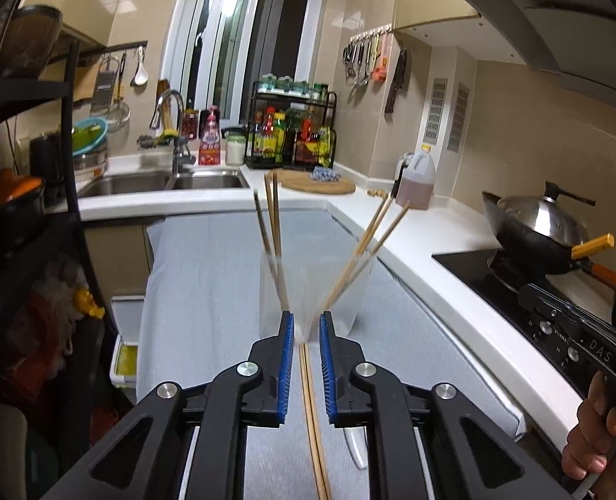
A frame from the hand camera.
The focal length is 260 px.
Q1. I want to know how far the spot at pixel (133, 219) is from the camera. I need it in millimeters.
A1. ~642 mm

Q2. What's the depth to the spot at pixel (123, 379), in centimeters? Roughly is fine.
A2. ~62 cm

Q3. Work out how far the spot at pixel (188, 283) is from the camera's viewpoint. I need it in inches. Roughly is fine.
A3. ~18 in

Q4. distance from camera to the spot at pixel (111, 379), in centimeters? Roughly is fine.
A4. ~59 cm

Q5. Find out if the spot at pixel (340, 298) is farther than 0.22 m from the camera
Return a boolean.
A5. True

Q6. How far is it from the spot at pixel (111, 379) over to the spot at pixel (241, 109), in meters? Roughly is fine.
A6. ~1.32 m

